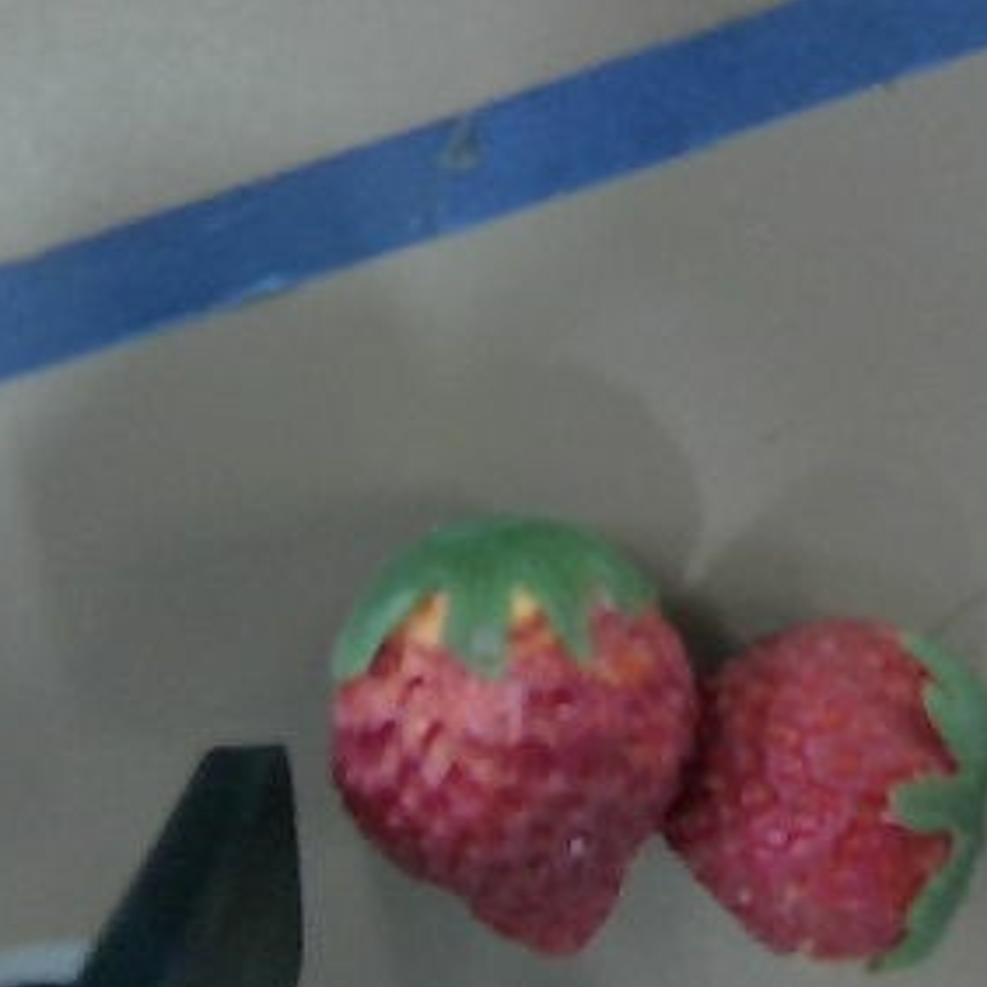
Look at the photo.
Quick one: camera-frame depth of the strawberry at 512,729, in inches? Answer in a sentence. The distance between the lens and the strawberry at 512,729 is 5.3 in.
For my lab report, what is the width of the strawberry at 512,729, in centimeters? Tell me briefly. The strawberry at 512,729 has a width of 3.2 cm.
